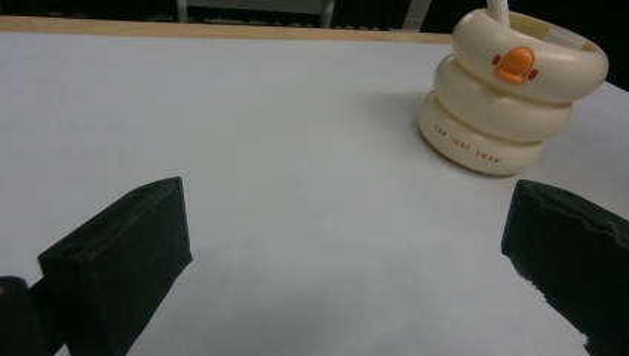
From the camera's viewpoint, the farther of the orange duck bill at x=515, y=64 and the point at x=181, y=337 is the orange duck bill at x=515, y=64.
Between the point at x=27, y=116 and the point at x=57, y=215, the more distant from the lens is the point at x=27, y=116.
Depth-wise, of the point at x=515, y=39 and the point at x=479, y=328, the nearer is the point at x=479, y=328.
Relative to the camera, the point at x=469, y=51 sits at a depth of 21.5 centimetres.
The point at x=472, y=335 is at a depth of 15.3 centimetres.
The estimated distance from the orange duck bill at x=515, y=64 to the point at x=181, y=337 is 23.0 centimetres.
